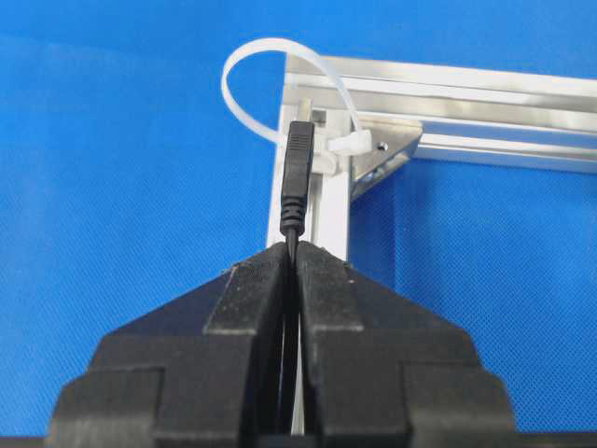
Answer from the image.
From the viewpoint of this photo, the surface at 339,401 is 0.071 metres away.
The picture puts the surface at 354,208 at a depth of 0.248 metres.
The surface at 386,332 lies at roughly 0.084 metres from the camera.
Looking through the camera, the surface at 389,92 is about 0.244 metres away.
